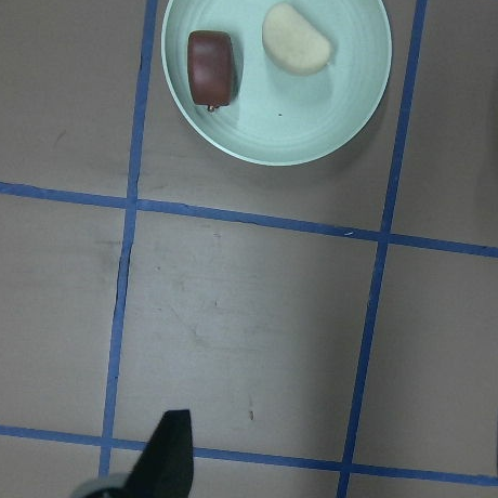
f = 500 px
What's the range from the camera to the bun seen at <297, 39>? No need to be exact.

Close to 44 cm.

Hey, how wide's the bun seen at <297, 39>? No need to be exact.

I'd estimate 4 cm.

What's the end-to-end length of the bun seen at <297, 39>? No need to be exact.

It's 7 cm long.

